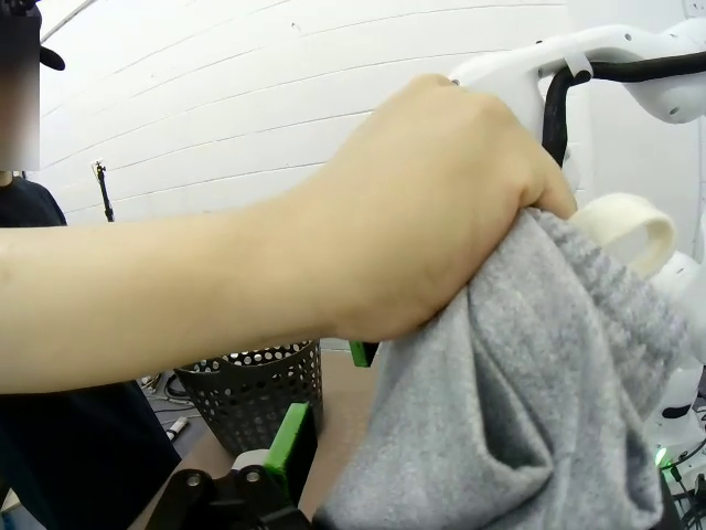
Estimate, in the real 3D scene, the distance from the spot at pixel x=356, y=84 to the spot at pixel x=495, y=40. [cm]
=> 62.7 cm or so.
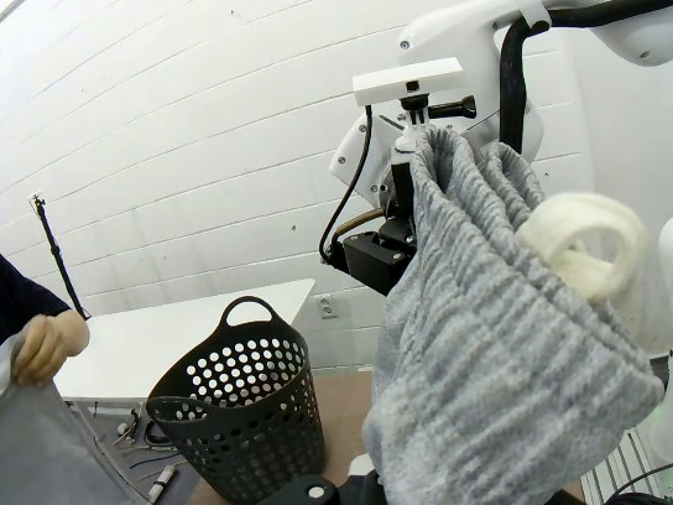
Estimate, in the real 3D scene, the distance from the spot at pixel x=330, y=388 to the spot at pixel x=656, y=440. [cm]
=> 61.9 cm or so.
